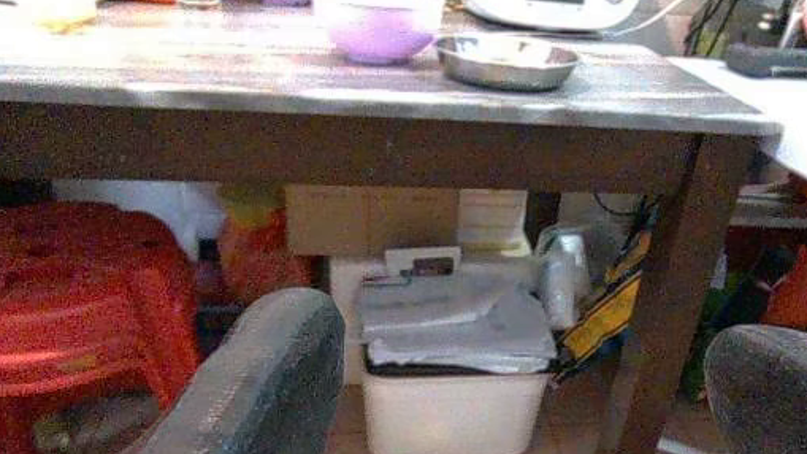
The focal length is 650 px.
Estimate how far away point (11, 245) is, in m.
0.804
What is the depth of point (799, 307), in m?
1.184
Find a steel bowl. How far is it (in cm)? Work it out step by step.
Location: (493, 69)
Opposite edges: (440, 56), (573, 68)
Span in the image = sqrt((573 - 440)^2 + (68 - 56)^2) = 134 px
Physical span ≈ 13.1 cm
Distance from the camera = focal length * physical span / span in the image = 650 * 13.1 / 134 = 63.5 cm
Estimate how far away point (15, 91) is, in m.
0.511
